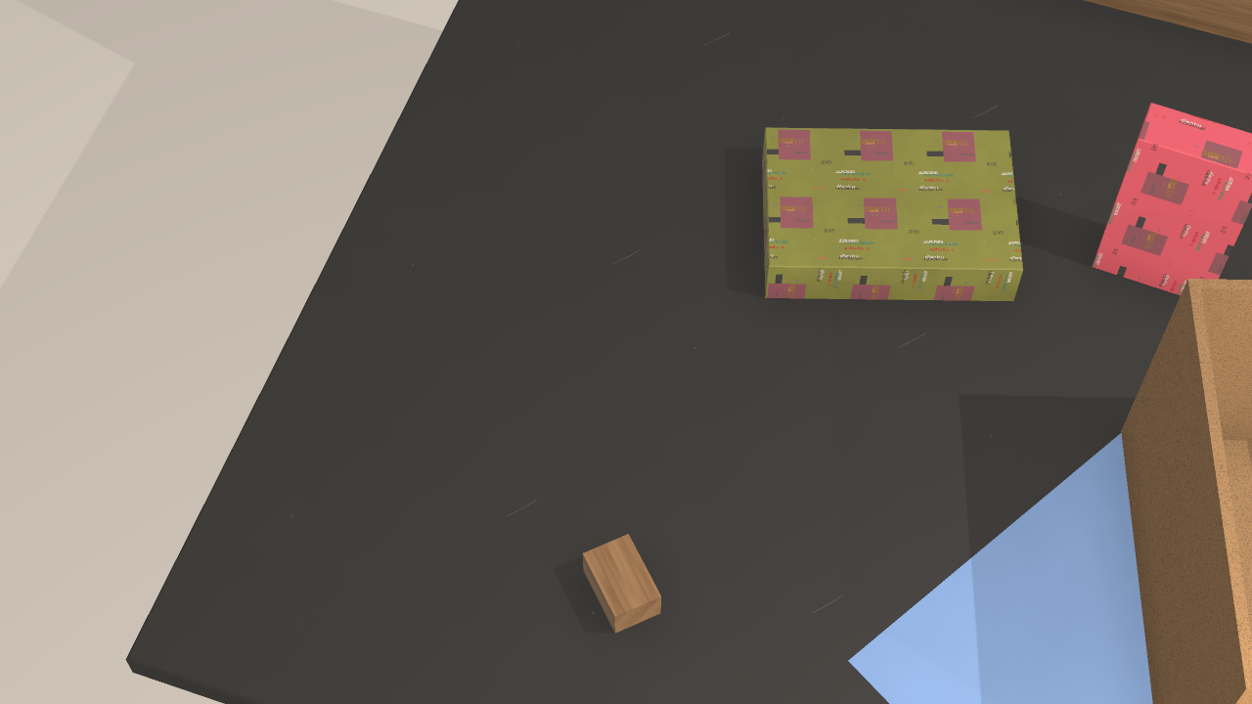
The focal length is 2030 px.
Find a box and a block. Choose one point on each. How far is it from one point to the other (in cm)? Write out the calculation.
Box: at (890, 214), depth ≈ 164.0 cm
Block: at (621, 583), depth ≈ 149.3 cm
Gap across the image ≈ 35.4 cm
Depth gap = 164.0 - 149.3 = 14.7 cm
Straight-line distance = sqrt(gap across the image^2 + depth gap^2) = sqrt(35.4^2 + 14.7^2) = 38.3 cm
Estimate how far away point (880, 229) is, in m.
1.633
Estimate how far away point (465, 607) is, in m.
1.516
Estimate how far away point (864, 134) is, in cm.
168.1
